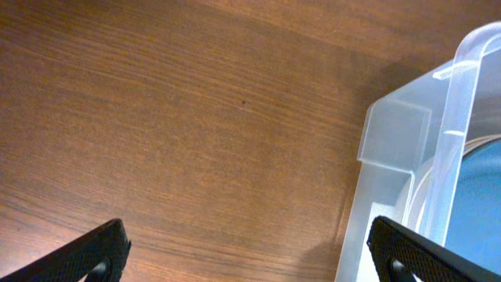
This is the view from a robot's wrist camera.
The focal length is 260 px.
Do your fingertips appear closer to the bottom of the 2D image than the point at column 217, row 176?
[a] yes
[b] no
a
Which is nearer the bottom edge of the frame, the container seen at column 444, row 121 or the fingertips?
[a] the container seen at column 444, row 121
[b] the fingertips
b
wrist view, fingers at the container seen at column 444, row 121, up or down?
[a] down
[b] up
b
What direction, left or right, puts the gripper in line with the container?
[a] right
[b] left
a
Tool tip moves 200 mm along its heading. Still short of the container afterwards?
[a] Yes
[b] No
b
